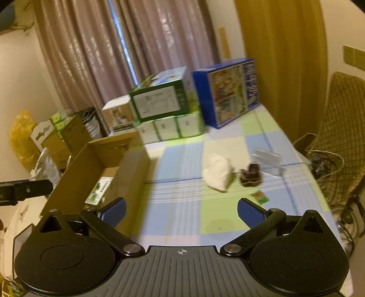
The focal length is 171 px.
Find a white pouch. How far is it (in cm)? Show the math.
Pixel: (217, 174)
Endpoints: (211, 187), (223, 157)
Apparent span = √((223 − 211)² + (187 − 157)²) = 32 px
Real span ≈ 8.4 cm
Depth = focal length × real span ÷ apparent span = 171 × 8.4 ÷ 32 = 44.9 cm
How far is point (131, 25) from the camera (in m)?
1.156
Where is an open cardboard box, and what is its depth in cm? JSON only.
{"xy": [134, 169], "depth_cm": 46.4}
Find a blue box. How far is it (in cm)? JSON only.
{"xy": [228, 91], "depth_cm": 59.8}
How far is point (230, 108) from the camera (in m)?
0.639
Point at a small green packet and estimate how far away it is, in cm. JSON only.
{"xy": [260, 196], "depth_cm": 36.4}
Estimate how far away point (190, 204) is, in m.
0.419
